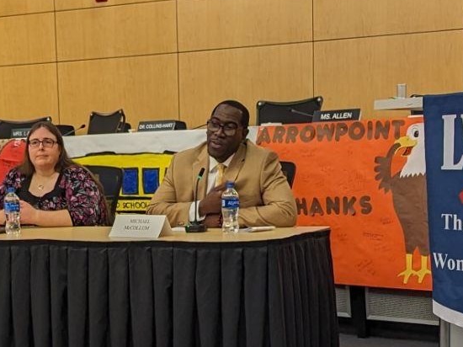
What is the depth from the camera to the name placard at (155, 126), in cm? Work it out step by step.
Edges: (136, 127), (178, 125)
Physical size across the line of sight ≈ 26.9 cm
Size in pixels = √((178 − 136)² + (127 − 125)²) = 42 px
Focal length ≈ 700 px
Depth = focal length × physical size ÷ size in pixels = 700 × 26.9 ÷ 42 = 448.3 cm
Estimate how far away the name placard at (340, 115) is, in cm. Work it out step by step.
Edges: (315, 116), (361, 114)
Physical size across the line of sight ≈ 24.4 cm
Size in pixels = √((361 − 315)² + (116 − 114)²) = 46 px
Depth = focal length × physical size ÷ size in pixels = 700 × 24.4 ÷ 46 = 371.3 cm
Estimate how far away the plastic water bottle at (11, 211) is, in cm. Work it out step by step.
Edges: (11, 186), (12, 236)
Physical size across the line of sight ≈ 17.9 cm
Size in pixels = √((12 − 11)² + (236 − 186)²) = 50 px
Depth = focal length × physical size ÷ size in pixels = 700 × 17.9 ÷ 50 = 250.6 cm
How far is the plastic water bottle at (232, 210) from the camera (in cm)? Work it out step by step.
Edges: (231, 180), (230, 233)
Physical size across the line of sight ≈ 17.6 cm
Size in pixels = √((231 − 230)² + (233 − 180)²) = 53 px
Depth = focal length × physical size ÷ size in pixels = 700 × 17.6 ÷ 53 = 232.5 cm
